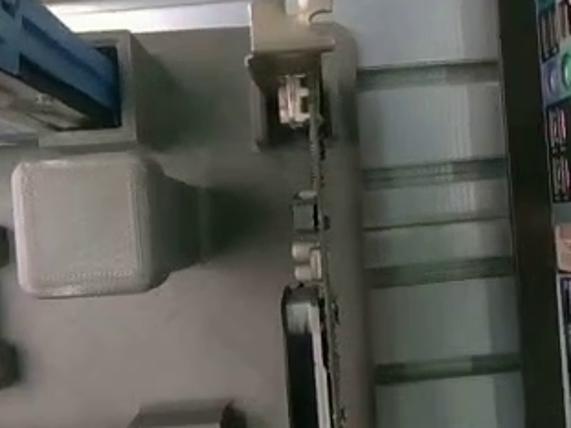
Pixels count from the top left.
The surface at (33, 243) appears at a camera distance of 14.9 cm.
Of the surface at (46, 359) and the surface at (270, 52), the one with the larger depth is the surface at (46, 359).
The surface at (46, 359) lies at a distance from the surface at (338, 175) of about 13.7 cm.
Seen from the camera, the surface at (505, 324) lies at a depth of 29.0 cm.
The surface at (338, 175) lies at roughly 28.9 cm from the camera.
